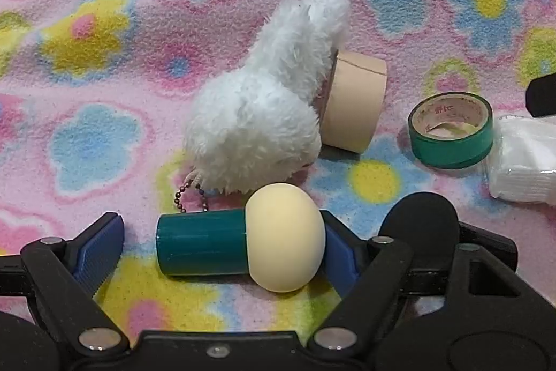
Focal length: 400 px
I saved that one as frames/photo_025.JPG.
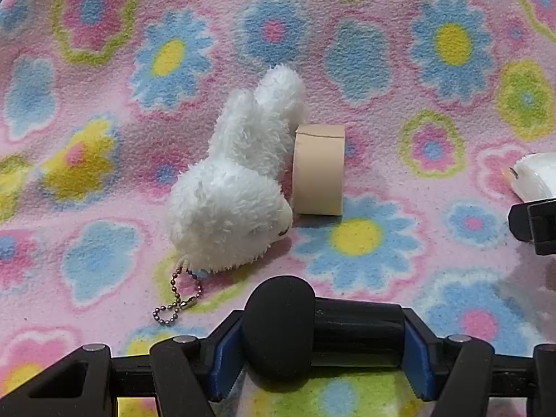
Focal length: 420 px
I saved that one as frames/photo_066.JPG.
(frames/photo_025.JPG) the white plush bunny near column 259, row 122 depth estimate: 0.140 m
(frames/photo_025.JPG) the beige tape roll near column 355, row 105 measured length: 0.046 m
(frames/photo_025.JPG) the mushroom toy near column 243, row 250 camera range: 0.127 m
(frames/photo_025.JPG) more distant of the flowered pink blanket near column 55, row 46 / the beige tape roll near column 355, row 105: The flowered pink blanket
